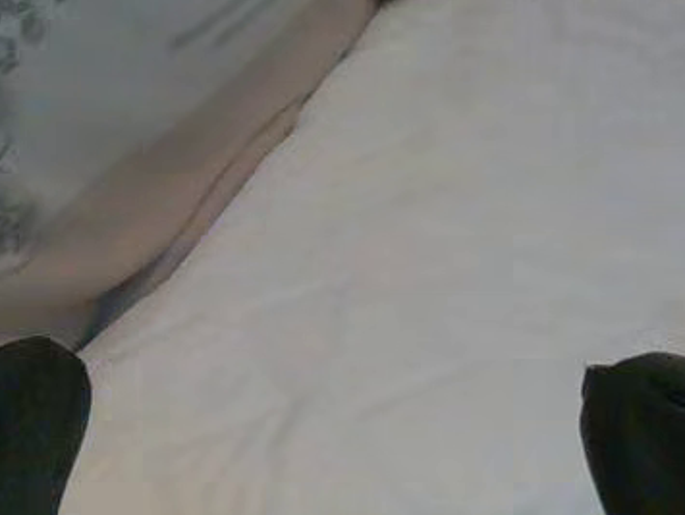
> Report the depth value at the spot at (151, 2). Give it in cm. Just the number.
66.9
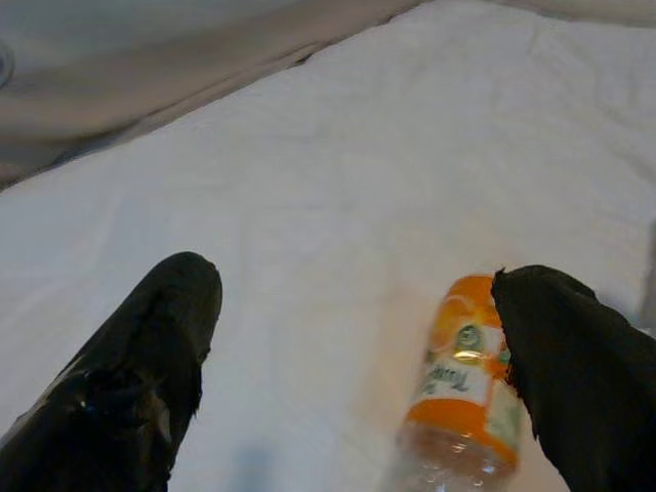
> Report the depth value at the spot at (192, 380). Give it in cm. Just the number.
7.7
